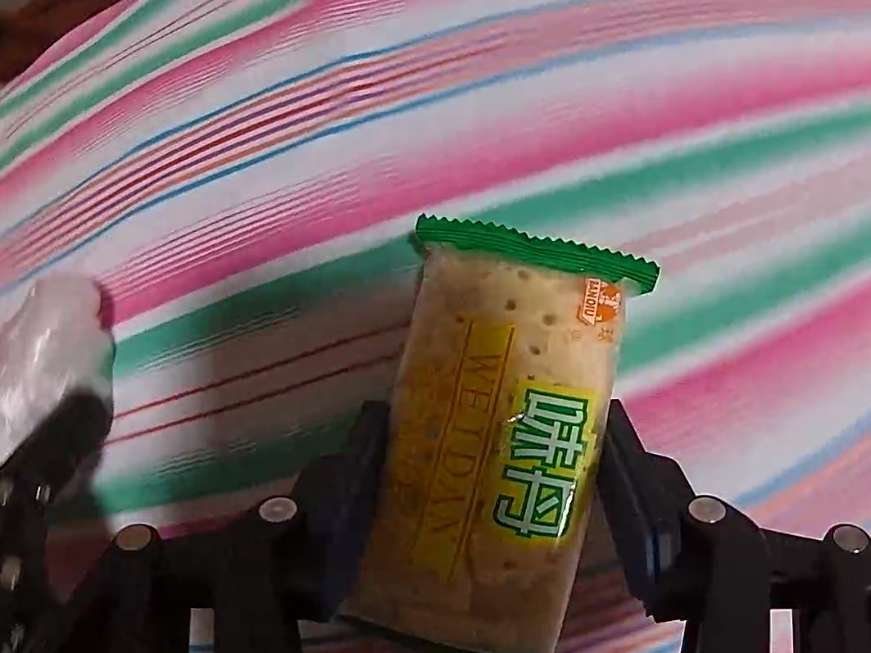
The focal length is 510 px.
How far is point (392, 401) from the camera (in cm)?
10.4
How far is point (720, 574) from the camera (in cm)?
6.1
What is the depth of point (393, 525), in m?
0.09
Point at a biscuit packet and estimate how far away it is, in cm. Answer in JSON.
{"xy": [500, 444], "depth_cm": 9.5}
